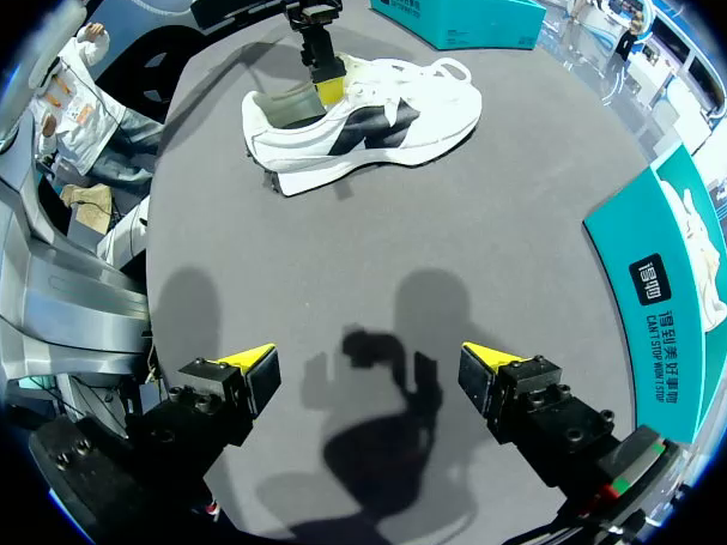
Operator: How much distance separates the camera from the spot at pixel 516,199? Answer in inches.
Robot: 10.0
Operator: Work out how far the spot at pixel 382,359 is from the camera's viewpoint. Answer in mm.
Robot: 234
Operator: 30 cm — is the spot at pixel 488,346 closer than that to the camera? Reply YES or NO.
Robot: YES
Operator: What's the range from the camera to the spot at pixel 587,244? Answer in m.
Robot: 0.229
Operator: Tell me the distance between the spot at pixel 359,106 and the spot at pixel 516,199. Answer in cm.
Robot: 20.7
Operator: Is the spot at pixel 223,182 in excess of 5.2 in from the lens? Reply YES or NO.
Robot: YES
